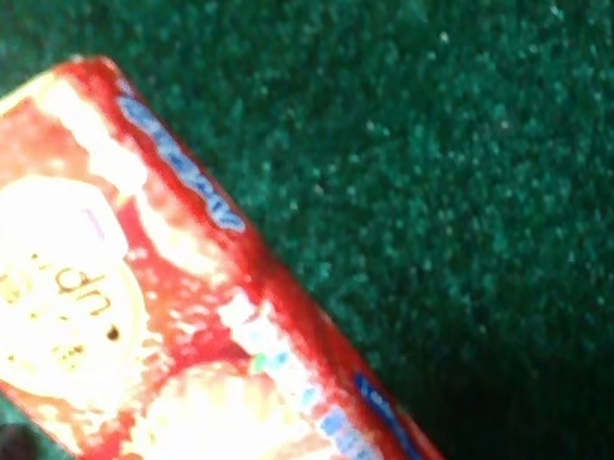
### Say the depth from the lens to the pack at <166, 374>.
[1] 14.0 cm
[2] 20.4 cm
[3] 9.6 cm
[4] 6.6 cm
3

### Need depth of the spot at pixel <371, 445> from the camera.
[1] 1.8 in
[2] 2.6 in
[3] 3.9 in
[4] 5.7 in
3

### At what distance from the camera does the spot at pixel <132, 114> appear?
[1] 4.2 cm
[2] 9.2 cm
2

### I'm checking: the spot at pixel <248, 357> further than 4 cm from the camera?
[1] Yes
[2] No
1

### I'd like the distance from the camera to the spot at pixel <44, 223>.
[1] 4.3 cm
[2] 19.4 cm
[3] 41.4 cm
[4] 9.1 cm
4

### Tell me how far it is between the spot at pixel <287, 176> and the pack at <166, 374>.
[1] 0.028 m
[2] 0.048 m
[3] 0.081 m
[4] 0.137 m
1

